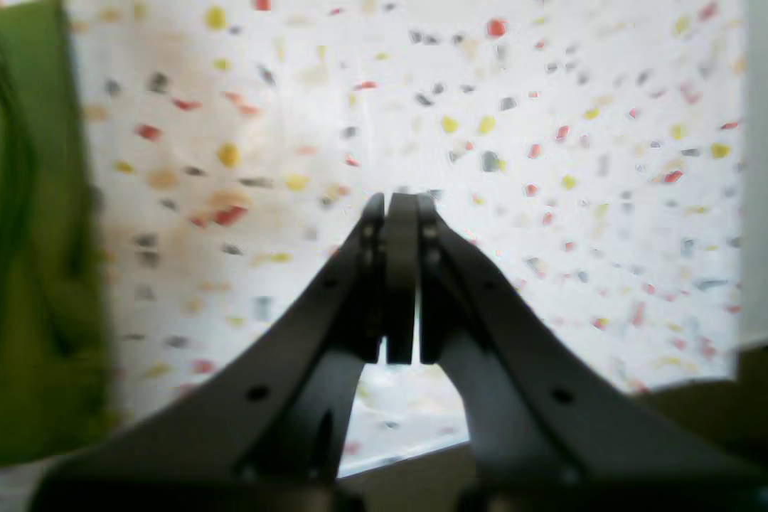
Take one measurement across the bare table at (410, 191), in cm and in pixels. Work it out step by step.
Physical size ≈ 44.1 cm
Edge pixels: (99, 212), (741, 170)
Size in pixels = √((741 − 99)² + (212 − 170)²) = 643 px
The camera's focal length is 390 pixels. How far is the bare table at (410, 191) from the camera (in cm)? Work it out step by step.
Depth = focal length × physical size / size in pixels = 390 × 44.1 / 643 = 26.7 cm
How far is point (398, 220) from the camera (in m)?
0.10
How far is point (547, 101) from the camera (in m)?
0.26
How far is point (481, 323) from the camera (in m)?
0.07
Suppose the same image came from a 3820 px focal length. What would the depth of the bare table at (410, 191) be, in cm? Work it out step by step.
Depth = focal length × physical size / size in pixels = 3820 × 44.1 / 643 = 262.0 cm
